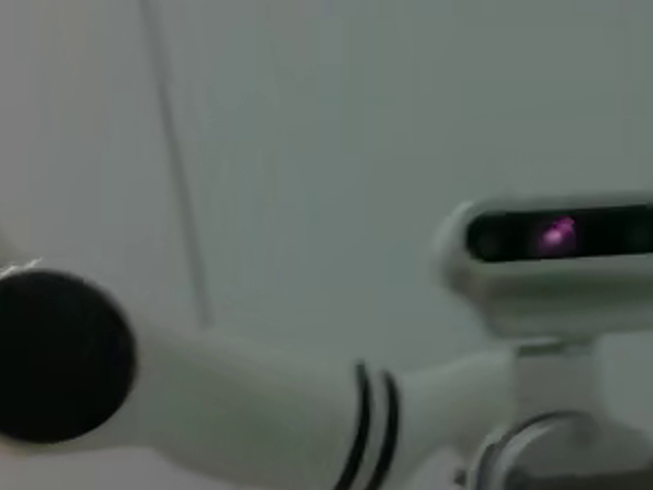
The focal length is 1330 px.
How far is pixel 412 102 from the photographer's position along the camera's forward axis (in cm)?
146.8

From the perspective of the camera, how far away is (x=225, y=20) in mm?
1506

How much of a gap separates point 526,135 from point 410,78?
14.5 cm

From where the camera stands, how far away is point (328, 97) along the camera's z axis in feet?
4.873

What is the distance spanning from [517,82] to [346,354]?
1.163ft

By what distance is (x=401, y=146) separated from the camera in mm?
1468

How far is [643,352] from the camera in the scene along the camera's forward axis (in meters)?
1.396

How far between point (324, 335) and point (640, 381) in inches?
13.77

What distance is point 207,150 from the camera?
150.7cm

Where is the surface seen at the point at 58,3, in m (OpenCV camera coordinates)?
(-0.298, -0.271, 1.538)

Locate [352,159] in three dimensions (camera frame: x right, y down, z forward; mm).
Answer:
(29, -95, 1478)

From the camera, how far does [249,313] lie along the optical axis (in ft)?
4.902

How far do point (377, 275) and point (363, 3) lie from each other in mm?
303

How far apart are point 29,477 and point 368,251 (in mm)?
466

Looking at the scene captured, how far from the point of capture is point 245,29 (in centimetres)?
150.2

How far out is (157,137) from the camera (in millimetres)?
1517

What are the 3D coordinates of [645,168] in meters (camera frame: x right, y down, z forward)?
(0.341, -0.083, 1.404)

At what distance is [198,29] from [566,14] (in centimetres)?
40.8
